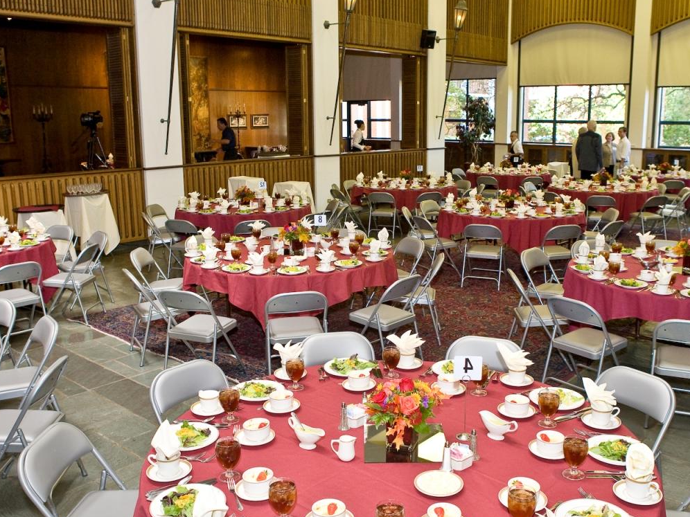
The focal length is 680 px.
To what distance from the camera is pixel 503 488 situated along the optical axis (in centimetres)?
246

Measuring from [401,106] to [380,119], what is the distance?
2581 millimetres

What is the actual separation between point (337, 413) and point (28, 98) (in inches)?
481

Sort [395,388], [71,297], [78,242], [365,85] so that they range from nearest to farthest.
[395,388] < [71,297] < [78,242] < [365,85]

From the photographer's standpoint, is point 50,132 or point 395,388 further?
point 50,132

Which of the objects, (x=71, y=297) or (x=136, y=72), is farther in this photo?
(x=136, y=72)

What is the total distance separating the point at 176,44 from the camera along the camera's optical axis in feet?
37.0

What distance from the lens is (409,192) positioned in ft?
38.4

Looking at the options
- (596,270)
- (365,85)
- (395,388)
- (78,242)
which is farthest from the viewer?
(365,85)

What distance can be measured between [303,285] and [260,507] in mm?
3436

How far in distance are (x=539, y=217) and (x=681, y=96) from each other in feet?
32.5

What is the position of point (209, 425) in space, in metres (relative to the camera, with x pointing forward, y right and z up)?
(3.01, -0.59, -0.73)

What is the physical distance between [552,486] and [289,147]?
1217 centimetres

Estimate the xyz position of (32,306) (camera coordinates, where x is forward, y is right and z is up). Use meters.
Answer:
(7.17, -3.22, -0.50)

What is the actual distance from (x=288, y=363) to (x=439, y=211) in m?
6.78

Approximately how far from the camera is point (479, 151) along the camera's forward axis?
19856 mm

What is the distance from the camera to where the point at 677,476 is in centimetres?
406

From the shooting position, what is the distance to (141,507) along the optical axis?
2505 mm

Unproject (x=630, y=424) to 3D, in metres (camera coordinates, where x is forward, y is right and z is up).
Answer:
(4.74, 2.00, -1.17)

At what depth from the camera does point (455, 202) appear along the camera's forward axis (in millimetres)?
9534

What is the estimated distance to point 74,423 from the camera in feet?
16.4

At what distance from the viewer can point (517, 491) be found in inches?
85.1

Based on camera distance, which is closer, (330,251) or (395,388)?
(395,388)
